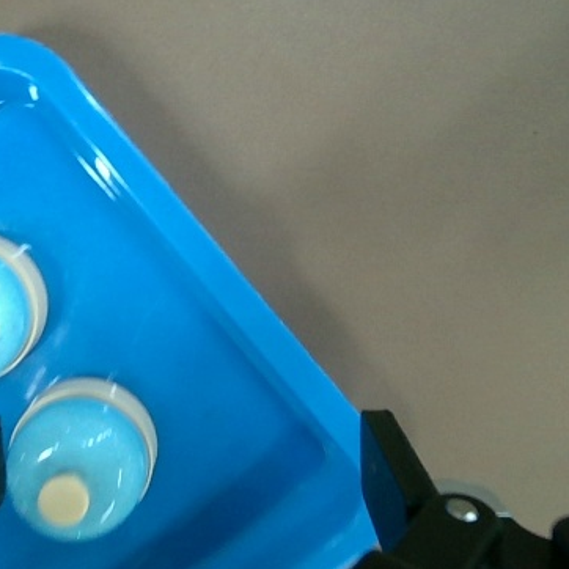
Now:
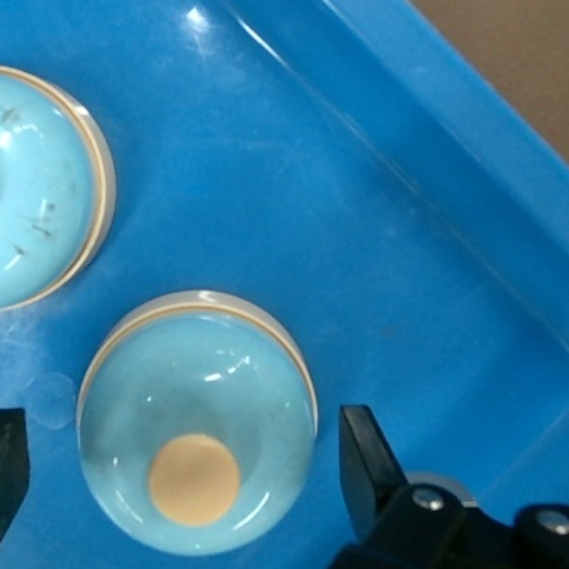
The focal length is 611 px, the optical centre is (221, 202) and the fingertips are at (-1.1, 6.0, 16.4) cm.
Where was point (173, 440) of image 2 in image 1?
[55, 477]
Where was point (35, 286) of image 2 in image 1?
out of view
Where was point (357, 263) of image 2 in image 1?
[193, 372]
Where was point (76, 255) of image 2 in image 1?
[14, 358]
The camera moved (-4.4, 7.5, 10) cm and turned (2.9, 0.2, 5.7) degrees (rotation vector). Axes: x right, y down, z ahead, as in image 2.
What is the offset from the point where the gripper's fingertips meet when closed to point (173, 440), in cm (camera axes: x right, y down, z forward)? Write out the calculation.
In image 1: (55, 477)
Lens distortion: small
With the camera's turn undone = (55, 477) rotated by (-2.9, -0.2, -5.7) degrees = (79, 531)
Disparity in x = 79 - 173 = -94 px
Pixels from centre = 79 - 221 = -142 px
Depth = (focal length * move right - pixels from centre * move ahead) / disparity = (611 * (-4.4) - (-142) * 10) / (-94) = (-2688.4 - (-1420)) / (-94) = -1268.4 / (-94) = 13.5 cm
Right of the camera = (x - centre x) * depth / focal length = (173 - 221) * 13.5 / 611 = -1.1 cm
Down from the camera = (y - centre y) * depth / focal length = (440 - 202) * 13.5 / 611 = 5.3 cm
Offset = (right, down, depth) - fingertips = (-1.1, 5.3, 13.5) - (-1.1, 6.0, 16.4) = (0.0, -0.7, -2.9) cm
Is that point where the fingertips would close? maybe
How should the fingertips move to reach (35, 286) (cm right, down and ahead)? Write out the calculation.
In image 1: out of view, so can't triangulate
Estimated depth ~ 14.7 cm
Right of the camera = (x - centre x) * depth / focal length = (35 - 221) * 14.7 / 611 = -4.5 cm
Down from the camera = (y - centre y) * depth / focal length = (286 - 202) * 14.7 / 611 = 2.0 cm
Offset = (right, down, depth) - fingertips = (-4.5, 2.0, 14.7) - (-1.1, 6.0, 16.4) = (-3.4, -4.0, -1.7) cm
Is that point where the fingertips would close? no
